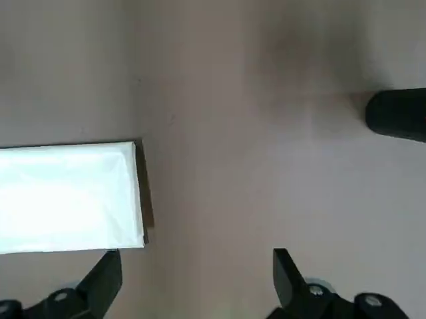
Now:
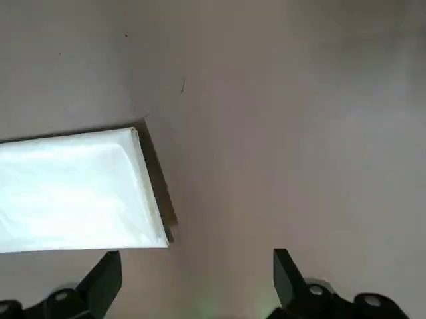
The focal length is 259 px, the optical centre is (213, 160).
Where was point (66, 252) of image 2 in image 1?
[46, 259]
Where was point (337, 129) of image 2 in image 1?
[273, 153]
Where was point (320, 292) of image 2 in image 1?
on the gripper
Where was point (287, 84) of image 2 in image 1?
[241, 121]
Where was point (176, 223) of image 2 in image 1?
[152, 227]
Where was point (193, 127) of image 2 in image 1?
[177, 147]
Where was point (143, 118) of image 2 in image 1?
[140, 138]
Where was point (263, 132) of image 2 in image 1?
[226, 153]
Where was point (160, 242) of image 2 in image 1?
[139, 243]
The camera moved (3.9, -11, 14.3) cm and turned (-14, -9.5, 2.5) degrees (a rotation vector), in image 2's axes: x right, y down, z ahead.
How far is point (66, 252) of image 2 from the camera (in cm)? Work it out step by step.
Same point in image 1: (46, 259)
Lens distortion: small
Corrected for the turn = (46, 259) rotated by (14, 9.5, -2.5) degrees = (111, 192)
Parallax in y = 192 - 252 = -60 px
Pixels from centre = 192 - 160 = 32 px
Depth = (focal length * move down - pixels from centre * move ahead) / parallax = (259 * (-11) - 32 * 14.3) / (-60) = (-2849 - 457.6) / (-60) = -3306.6 / (-60) = 55.1 cm
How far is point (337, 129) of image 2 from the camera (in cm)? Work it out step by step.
Same point in image 1: (273, 153)
Lens distortion: small
Corrected for the turn = (273, 153) rotated by (14, 9.5, -2.5) degrees = (322, 82)
Parallax in y = 82 - 129 = -47 px
Pixels from centre = 82 - 160 = -78 px
Depth = (focal length * move down - pixels from centre * move ahead) / parallax = (259 * (-11) - (-78) * 14.3) / (-47) = (-2849 - (-1115.4)) / (-47) = -1733.6 / (-47) = 36.9 cm
